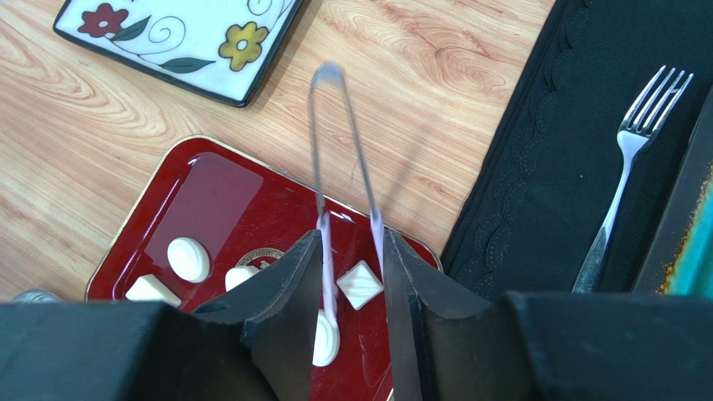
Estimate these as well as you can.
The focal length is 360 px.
If I flick the fork at pixel (637,135) sideways toward whichever left-or-right border of the image is closest, does it go right or left?
=> right
If this picture were projected onto a screen, which side would the floral plate at pixel (201,43) be on for the audience in front: left or right?
=> left
